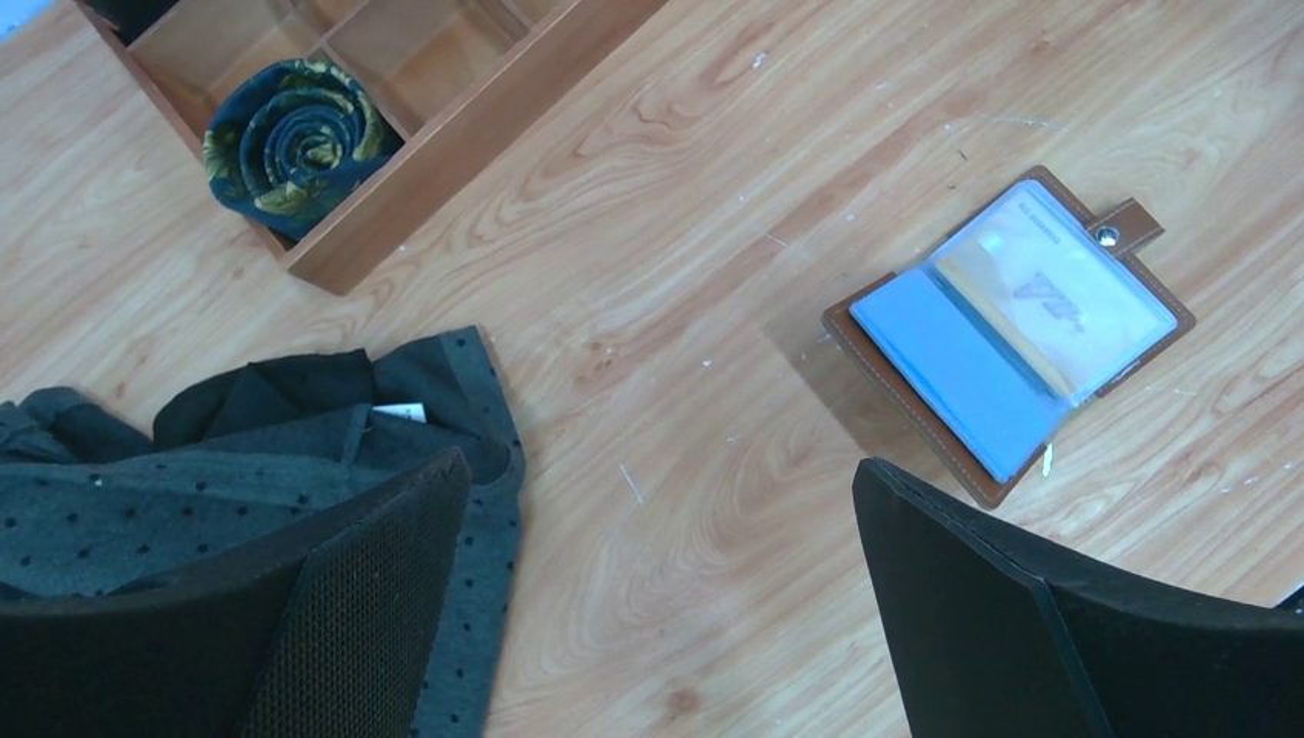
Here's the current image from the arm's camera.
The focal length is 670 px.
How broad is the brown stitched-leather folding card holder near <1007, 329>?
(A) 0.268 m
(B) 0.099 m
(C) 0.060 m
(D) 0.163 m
(B) 0.099 m
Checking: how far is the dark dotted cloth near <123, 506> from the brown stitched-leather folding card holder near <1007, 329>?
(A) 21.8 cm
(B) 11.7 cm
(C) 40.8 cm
(C) 40.8 cm
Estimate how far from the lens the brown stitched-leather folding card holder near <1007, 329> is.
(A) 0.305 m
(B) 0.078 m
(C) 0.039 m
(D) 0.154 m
(A) 0.305 m
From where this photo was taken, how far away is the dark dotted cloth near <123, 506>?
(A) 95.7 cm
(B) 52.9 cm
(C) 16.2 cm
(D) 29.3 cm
(D) 29.3 cm
